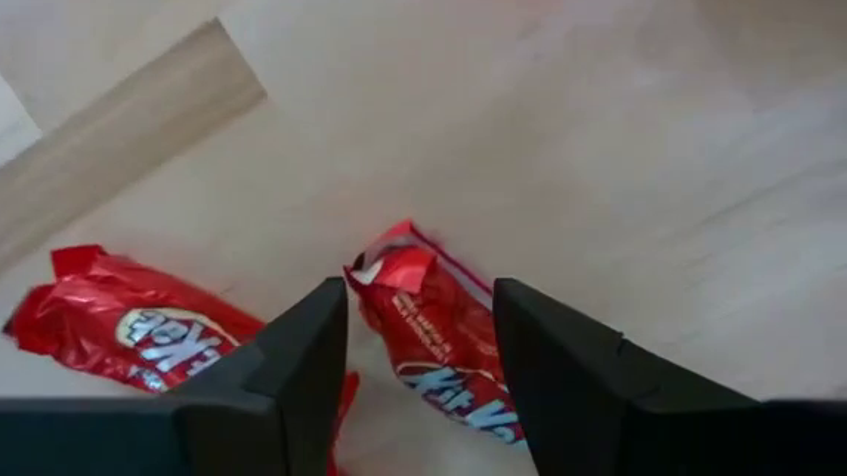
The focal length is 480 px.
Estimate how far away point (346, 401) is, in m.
0.124
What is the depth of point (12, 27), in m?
0.115
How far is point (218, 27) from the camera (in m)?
0.113
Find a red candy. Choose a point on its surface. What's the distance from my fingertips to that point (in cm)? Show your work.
Where the fingertips would meet: at (422, 298), depth ≈ 11.0 cm
Red candy: at (424, 297), depth ≈ 10.1 cm
Ahead = object depth - fingertip depth = 10.1 - 11.0 = -0.9 cm
Right of the fingertips ≈ 0.0 cm
Down from the fingertips ≈ -0.2 cm
Distance = √(ahead² + right² + down²) = √((-0.9)² + 0.0² + (-0.2)²) = 0.9 cm
